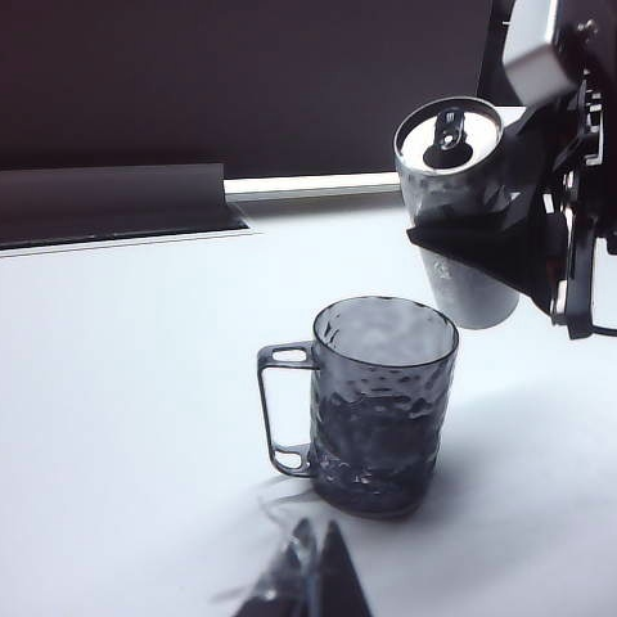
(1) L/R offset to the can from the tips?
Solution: Right: 4.2 centimetres
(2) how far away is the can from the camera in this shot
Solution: 27.6 centimetres
